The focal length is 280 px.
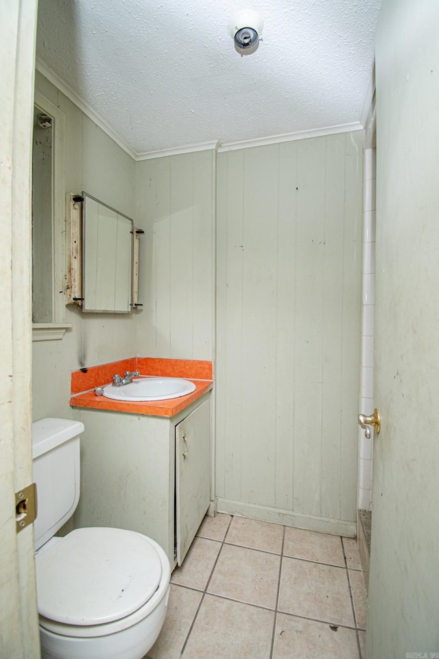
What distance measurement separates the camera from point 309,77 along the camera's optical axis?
4.34ft

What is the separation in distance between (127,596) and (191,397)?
81 centimetres

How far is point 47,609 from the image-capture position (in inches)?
31.0

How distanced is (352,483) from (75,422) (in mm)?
1548

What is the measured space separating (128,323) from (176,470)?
1005mm

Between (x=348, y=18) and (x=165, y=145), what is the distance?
3.81ft

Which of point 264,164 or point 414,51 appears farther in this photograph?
point 264,164

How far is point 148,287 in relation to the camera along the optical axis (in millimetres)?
1979

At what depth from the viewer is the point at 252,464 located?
1829mm

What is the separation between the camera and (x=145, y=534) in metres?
1.37

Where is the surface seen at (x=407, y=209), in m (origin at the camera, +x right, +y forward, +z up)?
(0.40, 0.60, 0.25)

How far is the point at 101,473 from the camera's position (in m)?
1.43

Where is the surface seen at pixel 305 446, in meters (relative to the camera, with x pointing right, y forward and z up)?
(0.53, 1.73, -0.71)

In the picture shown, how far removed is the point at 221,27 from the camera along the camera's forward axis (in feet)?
3.58

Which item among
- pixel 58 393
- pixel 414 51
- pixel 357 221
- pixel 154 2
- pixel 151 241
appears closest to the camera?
pixel 414 51

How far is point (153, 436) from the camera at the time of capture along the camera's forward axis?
133 cm

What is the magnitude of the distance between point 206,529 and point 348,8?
8.36 feet

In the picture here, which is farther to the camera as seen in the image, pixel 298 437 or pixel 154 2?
pixel 298 437

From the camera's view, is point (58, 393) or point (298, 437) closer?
point (58, 393)

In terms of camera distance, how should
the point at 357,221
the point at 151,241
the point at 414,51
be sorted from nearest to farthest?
the point at 414,51 → the point at 357,221 → the point at 151,241

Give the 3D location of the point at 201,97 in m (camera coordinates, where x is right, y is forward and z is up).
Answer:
(-0.09, 1.44, 1.18)

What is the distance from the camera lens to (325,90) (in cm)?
140

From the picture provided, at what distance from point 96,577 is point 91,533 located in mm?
212
